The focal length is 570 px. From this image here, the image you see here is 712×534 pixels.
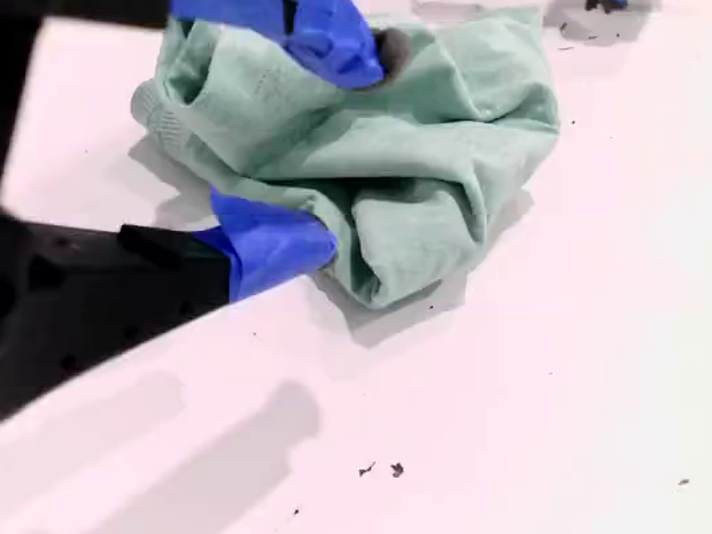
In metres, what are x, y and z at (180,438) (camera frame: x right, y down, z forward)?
(-0.041, 0.044, 0.141)

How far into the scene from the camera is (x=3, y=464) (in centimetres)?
13.7

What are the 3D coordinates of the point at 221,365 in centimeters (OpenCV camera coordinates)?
(-3.5, 2.8, 15.6)

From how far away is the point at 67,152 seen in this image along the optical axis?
0.234m

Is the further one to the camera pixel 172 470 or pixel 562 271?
pixel 562 271

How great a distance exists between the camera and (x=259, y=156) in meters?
0.179

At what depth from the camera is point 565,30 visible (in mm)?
339

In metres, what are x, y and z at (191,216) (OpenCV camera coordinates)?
(-0.057, -0.019, 0.204)

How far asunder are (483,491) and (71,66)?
28.5 centimetres

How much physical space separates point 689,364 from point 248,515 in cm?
12.0

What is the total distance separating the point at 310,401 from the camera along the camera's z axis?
14.8cm

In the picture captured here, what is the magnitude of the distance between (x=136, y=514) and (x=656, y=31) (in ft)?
1.233

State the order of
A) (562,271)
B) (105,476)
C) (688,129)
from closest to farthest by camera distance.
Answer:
1. (105,476)
2. (562,271)
3. (688,129)

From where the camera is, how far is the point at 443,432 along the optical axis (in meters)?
0.141

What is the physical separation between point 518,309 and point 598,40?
241mm

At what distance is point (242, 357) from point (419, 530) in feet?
0.213

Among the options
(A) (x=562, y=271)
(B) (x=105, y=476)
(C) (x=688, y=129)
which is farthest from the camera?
(C) (x=688, y=129)

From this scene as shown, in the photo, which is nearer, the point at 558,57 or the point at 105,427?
the point at 105,427

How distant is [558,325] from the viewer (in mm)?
167

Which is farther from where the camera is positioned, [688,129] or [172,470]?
[688,129]

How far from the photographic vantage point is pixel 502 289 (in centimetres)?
17.8

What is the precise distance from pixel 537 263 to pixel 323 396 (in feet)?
0.281

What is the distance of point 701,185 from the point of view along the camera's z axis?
0.221 metres
